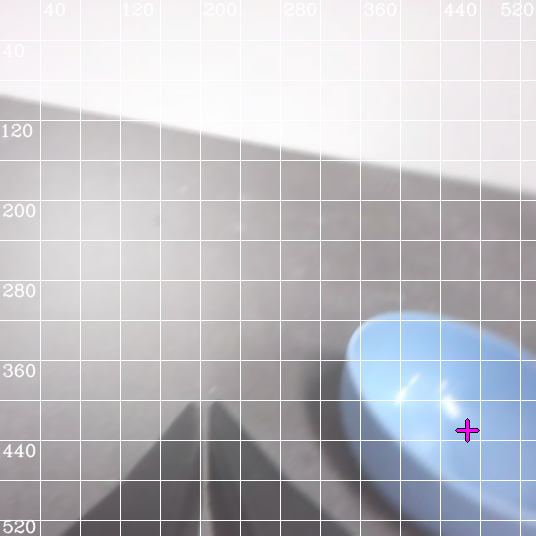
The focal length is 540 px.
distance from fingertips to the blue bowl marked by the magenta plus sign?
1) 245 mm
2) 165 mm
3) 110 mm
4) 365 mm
1)
